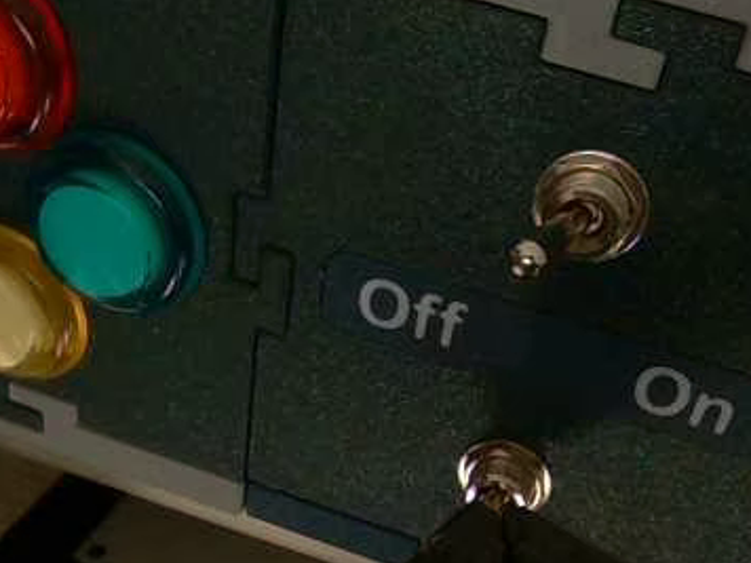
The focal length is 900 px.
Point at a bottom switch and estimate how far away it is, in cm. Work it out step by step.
Pixel: (503, 477)
Opposite edges: (456, 468), (550, 479)
Span in the image = √((550 − 456)² + (479 − 468)²) = 95 px
True span ≈ 1.7 cm
Distance from the camera = focal length × true span ÷ span in the image = 900 × 1.7 ÷ 95 = 16.1 cm
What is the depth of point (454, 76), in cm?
12.8
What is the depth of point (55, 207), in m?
0.15
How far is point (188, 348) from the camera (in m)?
0.17
